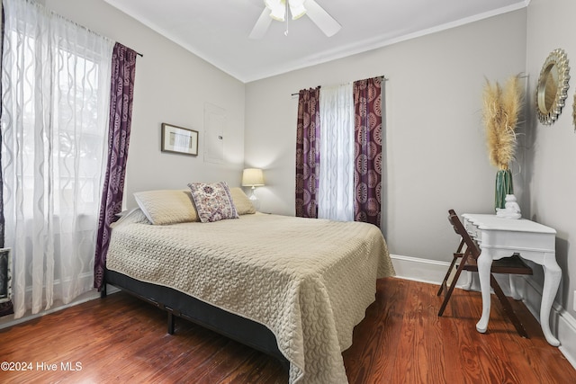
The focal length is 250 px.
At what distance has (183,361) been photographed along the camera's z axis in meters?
1.40

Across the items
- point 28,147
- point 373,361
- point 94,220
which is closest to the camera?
point 373,361

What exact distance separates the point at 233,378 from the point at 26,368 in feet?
3.75

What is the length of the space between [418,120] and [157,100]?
2880 mm

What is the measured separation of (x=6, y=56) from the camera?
168cm

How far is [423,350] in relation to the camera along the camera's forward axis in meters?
1.50

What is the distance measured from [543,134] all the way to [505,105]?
353 mm

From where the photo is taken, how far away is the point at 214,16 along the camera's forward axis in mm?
2496

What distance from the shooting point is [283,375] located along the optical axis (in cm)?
130

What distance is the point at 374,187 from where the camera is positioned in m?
2.84

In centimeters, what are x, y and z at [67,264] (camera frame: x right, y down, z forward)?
(-177, 59, 199)

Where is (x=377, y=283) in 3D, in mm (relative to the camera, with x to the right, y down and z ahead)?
(947, 971, 2609)

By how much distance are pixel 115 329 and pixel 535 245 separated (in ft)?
9.40

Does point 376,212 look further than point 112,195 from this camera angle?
Yes

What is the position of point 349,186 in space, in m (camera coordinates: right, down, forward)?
(0.76, -0.07, 3.06)

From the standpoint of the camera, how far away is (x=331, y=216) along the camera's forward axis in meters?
3.17

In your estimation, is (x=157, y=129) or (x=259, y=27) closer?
(x=259, y=27)

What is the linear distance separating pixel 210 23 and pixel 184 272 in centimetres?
254

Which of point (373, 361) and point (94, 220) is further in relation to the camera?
point (94, 220)

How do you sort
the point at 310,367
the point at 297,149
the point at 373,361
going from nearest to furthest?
the point at 310,367, the point at 373,361, the point at 297,149

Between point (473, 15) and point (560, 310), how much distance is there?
2.65 meters

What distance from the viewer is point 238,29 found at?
270cm

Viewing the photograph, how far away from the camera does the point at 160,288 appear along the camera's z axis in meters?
1.71
